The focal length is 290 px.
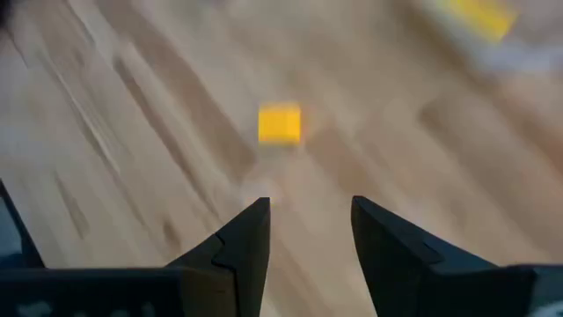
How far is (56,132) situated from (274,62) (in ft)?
1.19

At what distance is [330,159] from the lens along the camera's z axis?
0.27 m

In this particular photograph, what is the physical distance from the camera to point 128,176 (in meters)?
0.37

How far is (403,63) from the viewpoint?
0.785 feet

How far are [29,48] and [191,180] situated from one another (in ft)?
1.20

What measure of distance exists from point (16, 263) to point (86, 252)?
0.614 ft

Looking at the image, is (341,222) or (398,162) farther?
(341,222)

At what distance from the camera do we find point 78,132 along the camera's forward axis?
402 mm

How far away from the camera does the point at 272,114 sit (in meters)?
0.25

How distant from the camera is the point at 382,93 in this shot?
0.25 m

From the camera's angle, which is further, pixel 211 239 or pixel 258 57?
pixel 258 57

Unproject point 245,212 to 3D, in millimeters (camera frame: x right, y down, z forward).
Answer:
(-13, 17, 91)

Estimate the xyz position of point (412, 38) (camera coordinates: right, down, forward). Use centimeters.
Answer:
(10.4, -10.0, 23.6)

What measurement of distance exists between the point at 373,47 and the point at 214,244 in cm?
23.3

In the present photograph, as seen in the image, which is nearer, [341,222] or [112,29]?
[341,222]

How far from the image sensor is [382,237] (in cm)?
7.8

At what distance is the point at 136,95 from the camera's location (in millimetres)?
356

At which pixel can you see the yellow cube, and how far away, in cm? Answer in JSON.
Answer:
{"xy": [281, 123], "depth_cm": 25.0}
